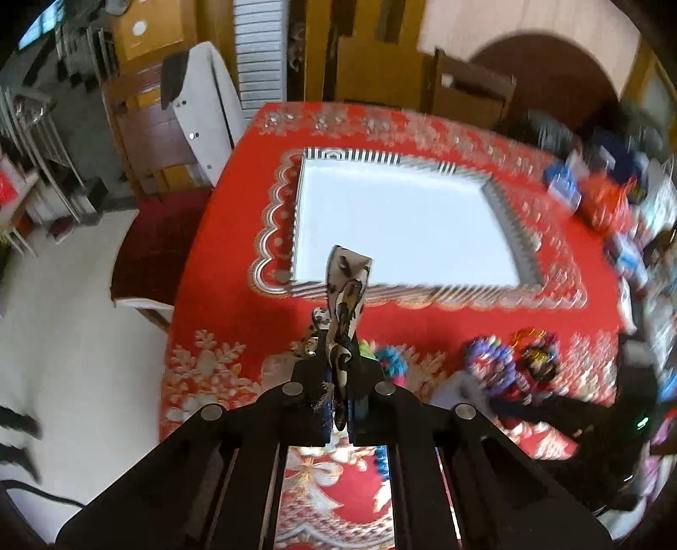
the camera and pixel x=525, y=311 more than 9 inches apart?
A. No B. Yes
B
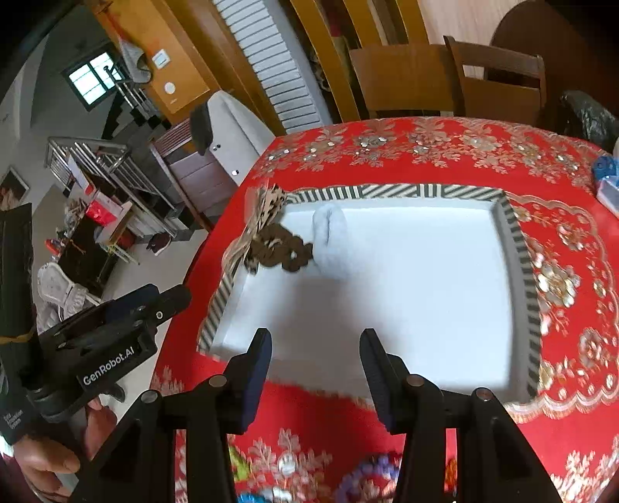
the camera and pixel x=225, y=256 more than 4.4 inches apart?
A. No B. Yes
B
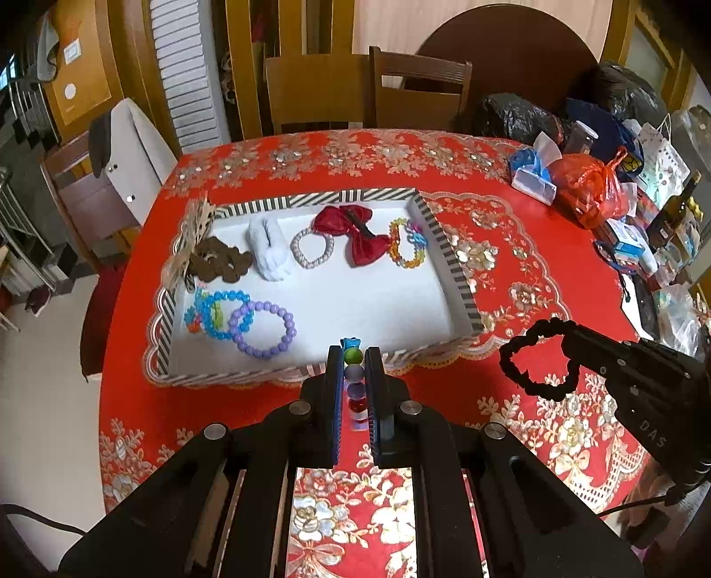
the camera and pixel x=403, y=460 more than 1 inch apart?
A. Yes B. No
A
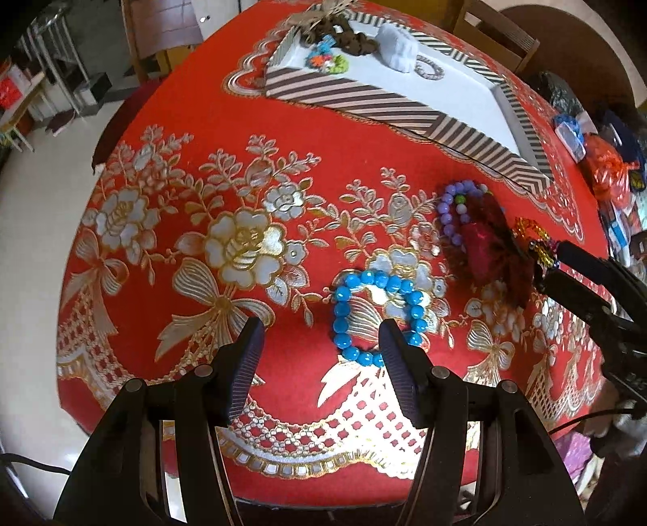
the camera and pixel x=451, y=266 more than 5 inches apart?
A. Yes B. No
A
